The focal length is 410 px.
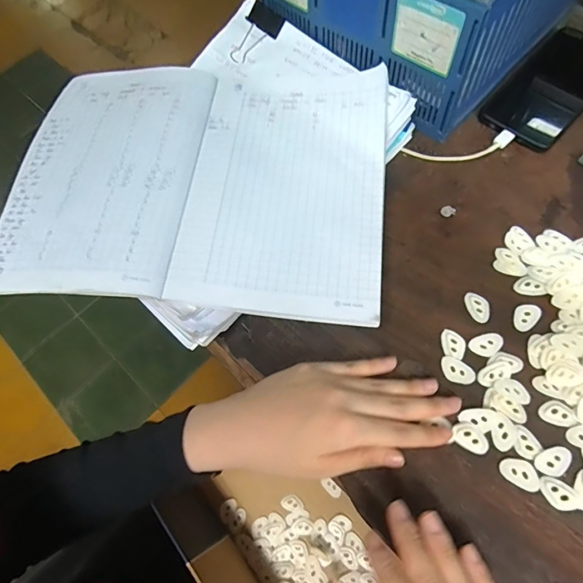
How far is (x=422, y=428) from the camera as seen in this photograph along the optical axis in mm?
282

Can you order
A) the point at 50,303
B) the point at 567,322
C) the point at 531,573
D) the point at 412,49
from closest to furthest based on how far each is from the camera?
the point at 531,573
the point at 567,322
the point at 412,49
the point at 50,303

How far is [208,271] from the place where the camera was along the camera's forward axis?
32.5 cm

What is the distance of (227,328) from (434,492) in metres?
0.19

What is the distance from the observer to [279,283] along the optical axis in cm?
32.6

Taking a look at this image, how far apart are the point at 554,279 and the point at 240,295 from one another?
25.6 centimetres

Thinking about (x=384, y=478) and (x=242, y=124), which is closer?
(x=384, y=478)

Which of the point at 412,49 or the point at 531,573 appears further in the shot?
the point at 412,49

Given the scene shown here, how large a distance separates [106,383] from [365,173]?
1.07 metres

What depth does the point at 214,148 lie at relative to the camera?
37.7cm

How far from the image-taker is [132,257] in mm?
324

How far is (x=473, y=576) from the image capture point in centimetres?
23.0

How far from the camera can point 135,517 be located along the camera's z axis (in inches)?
19.56

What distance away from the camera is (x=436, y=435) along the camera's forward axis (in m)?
0.28

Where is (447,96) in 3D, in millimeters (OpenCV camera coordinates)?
(140, -173, 369)

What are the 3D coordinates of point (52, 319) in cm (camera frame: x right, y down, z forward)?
(-65.2, 7.7, 110.5)

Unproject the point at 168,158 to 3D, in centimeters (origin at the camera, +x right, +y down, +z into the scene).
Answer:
(-11.1, -12.0, 37.0)

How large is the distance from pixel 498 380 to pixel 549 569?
122mm

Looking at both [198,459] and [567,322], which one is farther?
[567,322]

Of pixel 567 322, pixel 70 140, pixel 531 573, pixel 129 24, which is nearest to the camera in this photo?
pixel 531 573

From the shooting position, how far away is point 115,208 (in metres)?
0.35

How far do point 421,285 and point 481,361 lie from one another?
77 mm

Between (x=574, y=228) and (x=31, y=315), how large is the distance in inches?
47.73
